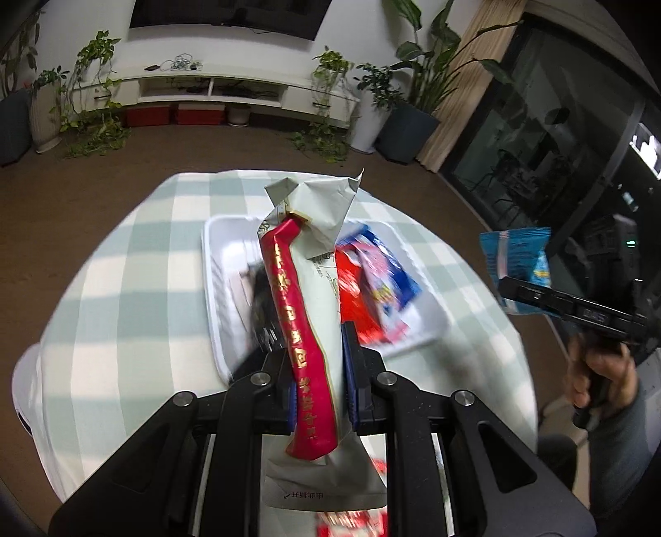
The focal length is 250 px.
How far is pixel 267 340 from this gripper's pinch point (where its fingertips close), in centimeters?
8.7

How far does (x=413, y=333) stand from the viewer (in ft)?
0.980

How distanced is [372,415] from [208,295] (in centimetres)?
19.2

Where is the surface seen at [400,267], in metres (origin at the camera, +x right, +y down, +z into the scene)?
(0.103, 0.003, 0.322)

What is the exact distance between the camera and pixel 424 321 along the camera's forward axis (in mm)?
316

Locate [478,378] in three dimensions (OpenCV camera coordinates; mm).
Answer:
(223, 162, 287)

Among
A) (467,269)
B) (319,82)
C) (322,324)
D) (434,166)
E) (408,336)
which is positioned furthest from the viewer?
(434,166)

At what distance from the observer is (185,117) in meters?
1.342

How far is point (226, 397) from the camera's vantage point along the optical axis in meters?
0.069

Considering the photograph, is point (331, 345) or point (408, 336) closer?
point (331, 345)

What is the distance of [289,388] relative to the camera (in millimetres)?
76

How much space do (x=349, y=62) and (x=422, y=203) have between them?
1150 mm

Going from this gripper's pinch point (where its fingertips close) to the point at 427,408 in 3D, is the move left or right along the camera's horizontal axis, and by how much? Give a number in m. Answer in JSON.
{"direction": "right", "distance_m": 0.033}

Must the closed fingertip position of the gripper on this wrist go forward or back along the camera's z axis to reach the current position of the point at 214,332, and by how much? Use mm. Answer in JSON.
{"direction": "forward", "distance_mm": 67}

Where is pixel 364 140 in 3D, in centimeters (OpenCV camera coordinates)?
(33.3, -98.5, 184.0)

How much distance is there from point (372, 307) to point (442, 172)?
2.618m

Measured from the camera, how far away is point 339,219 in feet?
0.379

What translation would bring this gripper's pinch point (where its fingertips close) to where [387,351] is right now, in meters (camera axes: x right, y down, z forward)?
(0.066, 0.054, 0.112)

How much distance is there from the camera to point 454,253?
1.566 feet

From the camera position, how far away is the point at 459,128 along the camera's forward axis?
1.915 meters

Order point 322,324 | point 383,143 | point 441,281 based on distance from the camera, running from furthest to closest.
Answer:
point 383,143, point 441,281, point 322,324

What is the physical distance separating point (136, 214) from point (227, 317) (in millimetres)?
204

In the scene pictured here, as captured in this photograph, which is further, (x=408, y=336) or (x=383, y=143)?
(x=383, y=143)

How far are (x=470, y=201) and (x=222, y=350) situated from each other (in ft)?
8.638

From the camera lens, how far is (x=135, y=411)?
14.4cm

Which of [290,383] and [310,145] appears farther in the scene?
[310,145]

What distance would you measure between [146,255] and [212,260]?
8.8cm
